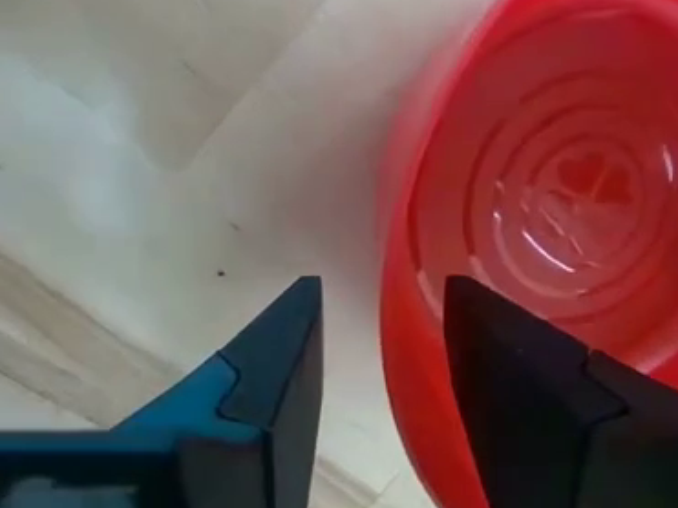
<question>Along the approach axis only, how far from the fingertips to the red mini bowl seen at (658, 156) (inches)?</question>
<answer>about 1.2 in</answer>
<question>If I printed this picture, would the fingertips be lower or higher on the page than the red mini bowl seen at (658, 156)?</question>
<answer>lower</answer>
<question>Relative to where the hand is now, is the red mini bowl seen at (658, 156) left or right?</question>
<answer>right</answer>
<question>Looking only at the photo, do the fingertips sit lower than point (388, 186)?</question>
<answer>yes</answer>
